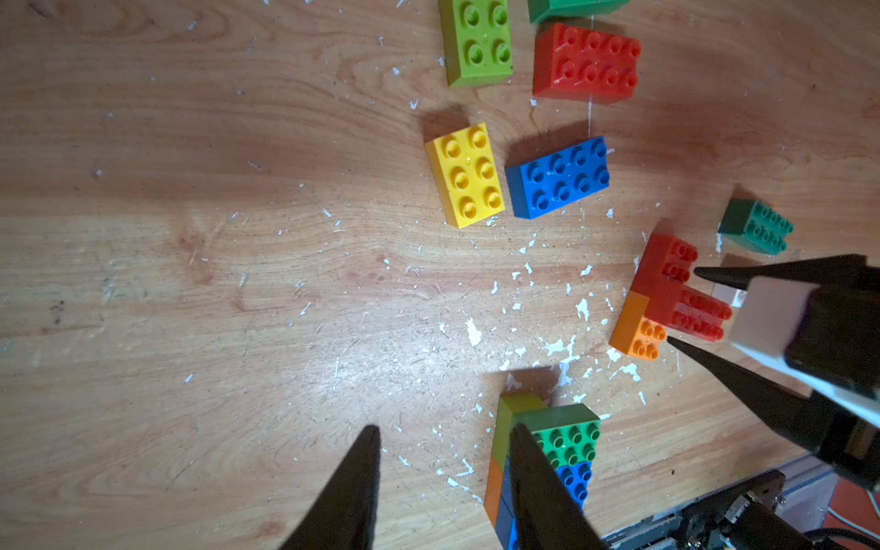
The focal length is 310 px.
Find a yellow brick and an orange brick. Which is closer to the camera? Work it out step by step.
Yellow brick: pixel (459, 153), depth ≈ 16.6 cm
Orange brick: pixel (637, 337), depth ≈ 24.7 cm
Compare the depths: 16.6 < 24.7
Closer: yellow brick
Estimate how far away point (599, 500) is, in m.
0.309
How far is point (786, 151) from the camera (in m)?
0.294
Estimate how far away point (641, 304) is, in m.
0.247
